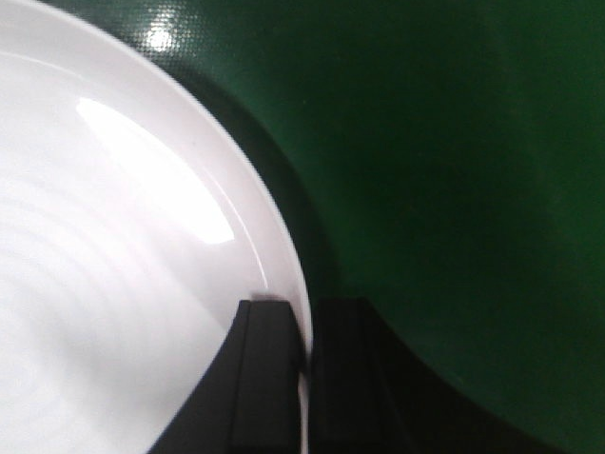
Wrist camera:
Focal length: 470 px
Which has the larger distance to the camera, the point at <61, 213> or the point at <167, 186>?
the point at <61, 213>

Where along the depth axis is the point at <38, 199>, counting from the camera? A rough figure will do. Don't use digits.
fifteen centimetres

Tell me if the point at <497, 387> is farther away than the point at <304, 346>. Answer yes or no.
yes

